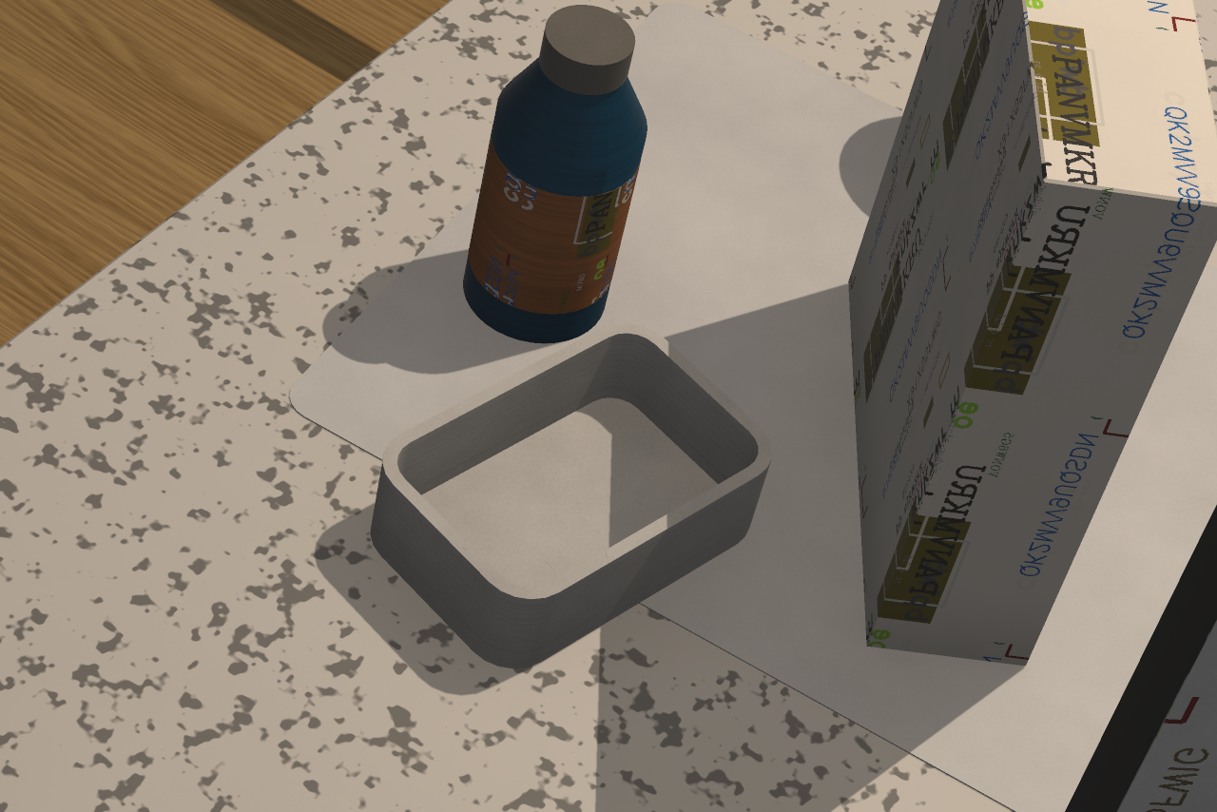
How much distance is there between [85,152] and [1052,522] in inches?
44.99

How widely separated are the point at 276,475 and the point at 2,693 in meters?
0.125

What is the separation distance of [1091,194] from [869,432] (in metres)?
0.206

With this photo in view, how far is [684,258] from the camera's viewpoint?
1.075 m

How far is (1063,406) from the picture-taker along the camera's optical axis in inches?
34.61

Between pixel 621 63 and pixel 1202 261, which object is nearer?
pixel 1202 261

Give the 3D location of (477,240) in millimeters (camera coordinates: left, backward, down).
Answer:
(45, -1020, -57)

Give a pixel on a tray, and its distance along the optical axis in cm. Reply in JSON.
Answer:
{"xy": [568, 493], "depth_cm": 98.4}

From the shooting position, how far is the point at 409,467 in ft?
3.131

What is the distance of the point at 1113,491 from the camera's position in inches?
40.66

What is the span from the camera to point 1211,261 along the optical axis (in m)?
1.125

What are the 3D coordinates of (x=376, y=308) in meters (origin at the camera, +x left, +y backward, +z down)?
(0.081, -1.031, -0.034)

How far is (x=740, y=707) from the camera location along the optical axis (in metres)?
0.940

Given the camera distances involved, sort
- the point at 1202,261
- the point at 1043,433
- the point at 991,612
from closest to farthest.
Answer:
the point at 1202,261 < the point at 1043,433 < the point at 991,612

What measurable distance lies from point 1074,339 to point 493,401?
0.204m

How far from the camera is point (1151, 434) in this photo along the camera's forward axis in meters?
1.055

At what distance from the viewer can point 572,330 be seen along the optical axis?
1034 millimetres

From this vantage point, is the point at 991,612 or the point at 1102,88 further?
the point at 991,612
